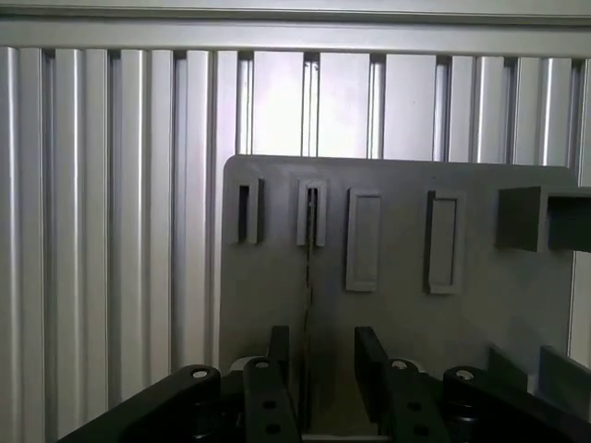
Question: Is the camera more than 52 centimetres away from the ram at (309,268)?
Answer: No.

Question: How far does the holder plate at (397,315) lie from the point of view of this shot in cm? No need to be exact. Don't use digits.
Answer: Twenty-one centimetres.

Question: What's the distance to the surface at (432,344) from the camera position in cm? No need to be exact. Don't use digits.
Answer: Twenty-one centimetres.

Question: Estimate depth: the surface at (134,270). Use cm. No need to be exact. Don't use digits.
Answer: Twenty-two centimetres.

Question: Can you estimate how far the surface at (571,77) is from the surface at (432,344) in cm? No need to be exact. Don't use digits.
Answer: Eighteen centimetres.

